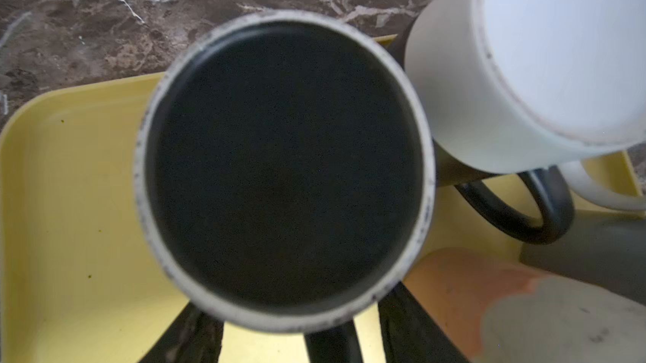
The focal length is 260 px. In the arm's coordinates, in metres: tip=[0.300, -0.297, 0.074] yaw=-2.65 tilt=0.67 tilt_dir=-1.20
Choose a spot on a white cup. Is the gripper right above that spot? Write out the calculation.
White cup: at (536, 66)
Going straight down, the gripper lands at: (299, 294)
Gap right in the picture ≈ 0.062 m
Gap up in the picture ≈ 0.065 m
Picture right, in the arm's axes = (cos(yaw), sin(yaw)) = (cos(-2.65), sin(-2.65)) = (-0.882, -0.472)
Picture up, in the arm's axes = (-sin(yaw), cos(yaw)) = (0.472, -0.882)
Move = gap right × picture right + gap up × picture up = 0.062 × (-0.882, -0.472) + 0.065 × (0.472, -0.882) = (-0.024, -0.087) m
Goal = tip + move = (0.300, -0.297) + (-0.024, -0.087) = (0.276, -0.384) m
Distance to move = √((-0.024)² + (-0.087)²) = 0.090 m
Lined up (within 0.02 m)? 0.090 ≥ 0.02, so no
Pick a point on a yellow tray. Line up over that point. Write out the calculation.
Yellow tray: at (90, 302)
Going straight down, the gripper lands at: (299, 294)
Gap right in the picture ≈ -0.111 m
Gap up in the picture ≈ -0.019 m
Picture right, in the arm's axes = (cos(yaw), sin(yaw)) = (cos(-2.65), sin(-2.65)) = (-0.882, -0.472)
Picture up, in the arm's axes = (-sin(yaw), cos(yaw)) = (0.472, -0.882)
Move = gap right × picture right + gap up × picture up = -0.111 × (-0.882, -0.472) + (-0.019) × (0.472, -0.882) = (0.089, 0.069) m
Goal = tip + move = (0.300, -0.297) + (0.089, 0.069) = (0.389, -0.228) m
Distance to move = √(0.089² + 0.069²) = 0.113 m
Lined up to begin with (within 0.02 m)? 0.113 ≥ 0.02, so no
